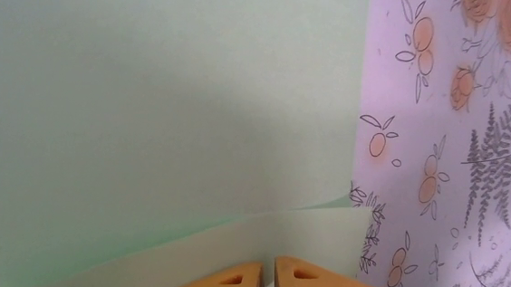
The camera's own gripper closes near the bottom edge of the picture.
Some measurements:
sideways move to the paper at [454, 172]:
Right 8.3 cm.
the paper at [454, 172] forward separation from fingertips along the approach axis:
6.6 cm.
